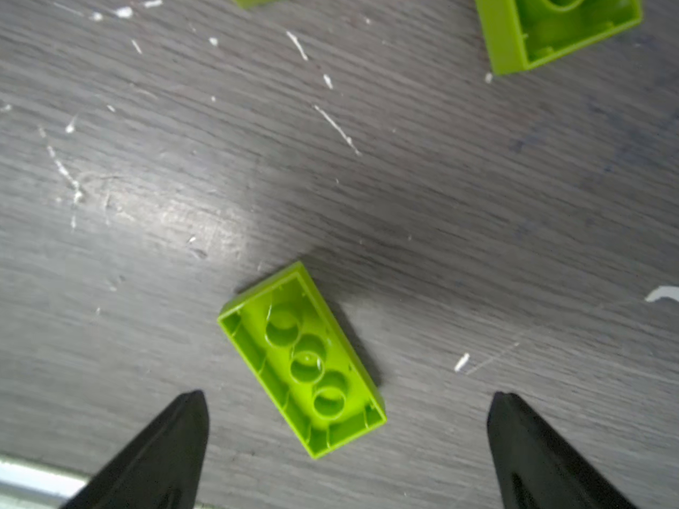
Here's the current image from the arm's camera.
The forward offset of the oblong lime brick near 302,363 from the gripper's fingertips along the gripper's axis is 3.0 centimetres.
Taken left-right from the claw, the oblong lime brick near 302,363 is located 2.0 centimetres to the left.
